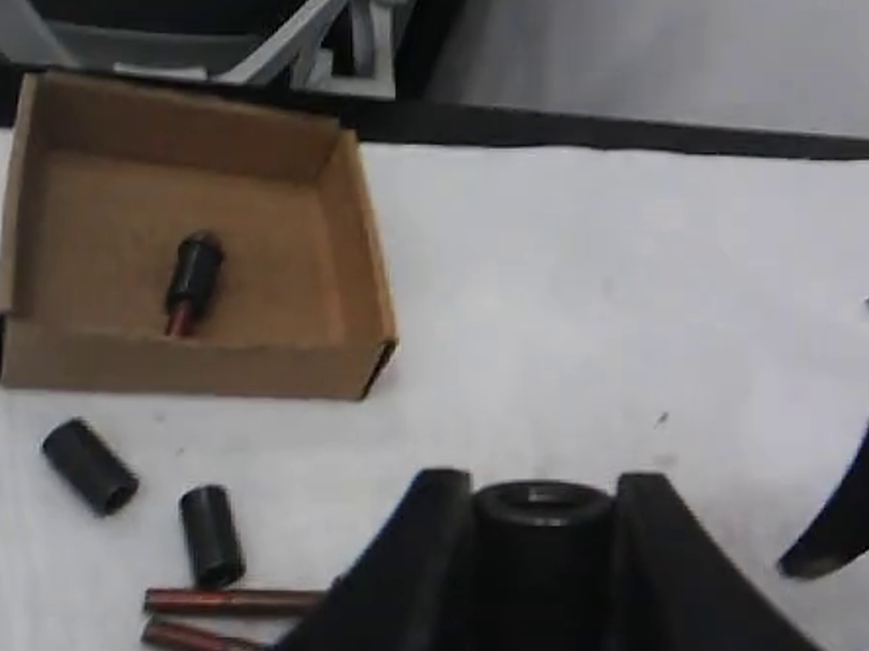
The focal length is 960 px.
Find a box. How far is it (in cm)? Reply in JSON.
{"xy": [355, 257], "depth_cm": 46.9}
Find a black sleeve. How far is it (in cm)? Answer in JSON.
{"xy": [537, 605], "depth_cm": 10.6}
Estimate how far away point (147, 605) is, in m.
0.33
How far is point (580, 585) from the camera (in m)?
0.11
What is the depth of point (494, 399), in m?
0.48
